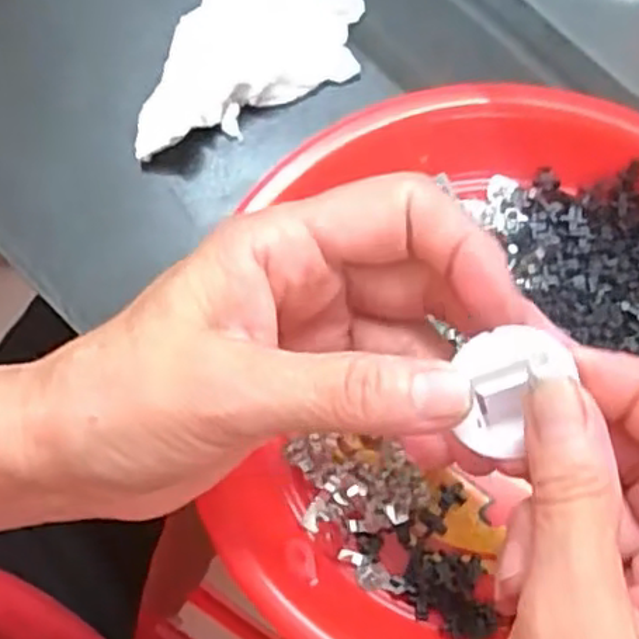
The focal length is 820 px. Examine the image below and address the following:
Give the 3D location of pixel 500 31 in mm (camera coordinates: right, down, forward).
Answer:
(80, -120, 383)

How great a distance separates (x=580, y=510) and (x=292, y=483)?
0.139 meters

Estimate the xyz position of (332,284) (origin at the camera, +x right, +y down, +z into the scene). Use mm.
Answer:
(4, -8, 225)

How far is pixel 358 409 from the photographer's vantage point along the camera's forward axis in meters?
0.194

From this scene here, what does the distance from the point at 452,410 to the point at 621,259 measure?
0.160 m

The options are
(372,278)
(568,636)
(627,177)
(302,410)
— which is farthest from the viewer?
(627,177)

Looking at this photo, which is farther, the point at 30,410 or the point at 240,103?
the point at 240,103

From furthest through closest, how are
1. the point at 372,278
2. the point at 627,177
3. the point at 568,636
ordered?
the point at 627,177 > the point at 372,278 > the point at 568,636

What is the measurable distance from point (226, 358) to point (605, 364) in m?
0.092

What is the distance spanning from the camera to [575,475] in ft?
0.599

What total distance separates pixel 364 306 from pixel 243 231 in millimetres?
43

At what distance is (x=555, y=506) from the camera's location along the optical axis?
180 mm

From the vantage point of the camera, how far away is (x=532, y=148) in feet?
1.111

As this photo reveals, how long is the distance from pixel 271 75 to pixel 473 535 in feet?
0.664

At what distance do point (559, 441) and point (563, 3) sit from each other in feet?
0.813

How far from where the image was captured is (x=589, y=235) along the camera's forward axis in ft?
1.072

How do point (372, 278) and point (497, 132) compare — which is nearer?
point (372, 278)

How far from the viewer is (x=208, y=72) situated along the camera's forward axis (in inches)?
13.88

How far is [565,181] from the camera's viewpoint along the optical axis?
1.105 feet

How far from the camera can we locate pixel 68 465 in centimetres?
20.6

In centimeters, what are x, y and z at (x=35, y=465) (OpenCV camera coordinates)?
(-7.2, 3.8, 21.1)

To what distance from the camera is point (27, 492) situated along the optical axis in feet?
0.745

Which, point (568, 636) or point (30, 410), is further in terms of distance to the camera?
point (30, 410)
